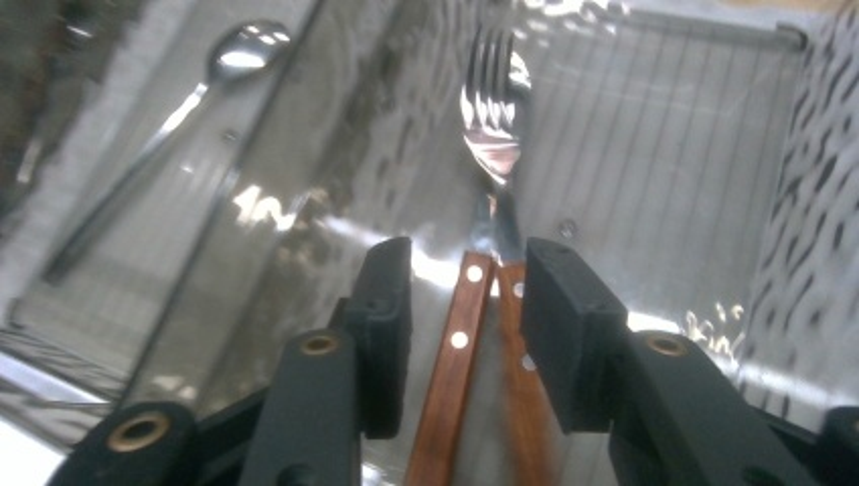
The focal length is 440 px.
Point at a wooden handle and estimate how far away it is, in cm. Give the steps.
Position in the image: (434, 452)
Endpoints: (437, 368), (470, 376)
Size in the image = √((470 − 437)² + (376 − 368)²) = 34 px
Real size ≈ 1.3 cm
Distance from the camera = focal length × real size ÷ size in the image = 440 × 1.3 ÷ 34 = 16.8 cm
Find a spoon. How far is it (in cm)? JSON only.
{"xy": [248, 47], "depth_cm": 25.4}
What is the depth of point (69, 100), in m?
0.262
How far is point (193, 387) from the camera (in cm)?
14.1
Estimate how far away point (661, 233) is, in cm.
18.4
